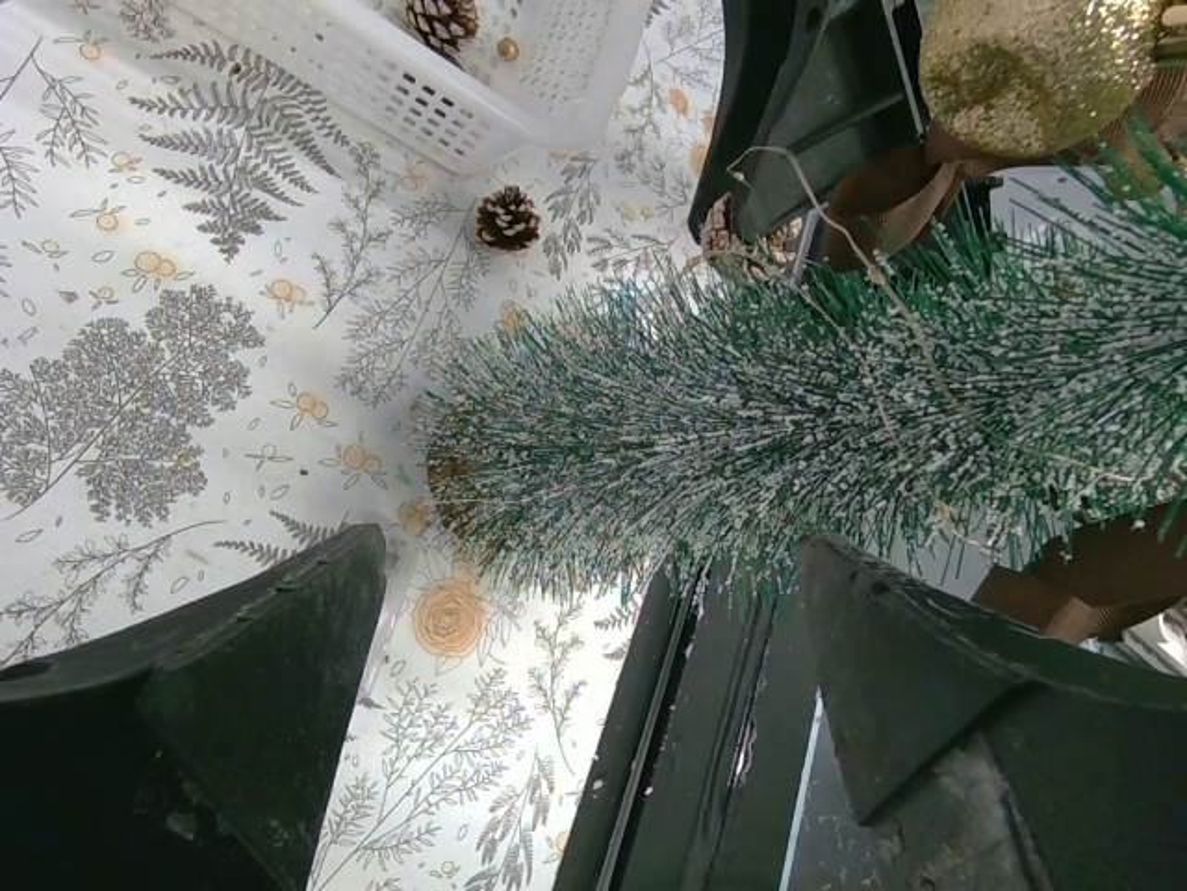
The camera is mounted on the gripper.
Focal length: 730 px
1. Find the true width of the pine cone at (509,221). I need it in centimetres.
3.6 centimetres
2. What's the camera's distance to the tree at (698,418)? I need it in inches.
8.2 inches
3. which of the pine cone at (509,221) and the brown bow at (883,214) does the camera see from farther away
The pine cone
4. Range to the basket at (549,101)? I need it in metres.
0.419 metres
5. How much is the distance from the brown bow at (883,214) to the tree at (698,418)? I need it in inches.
3.1 inches
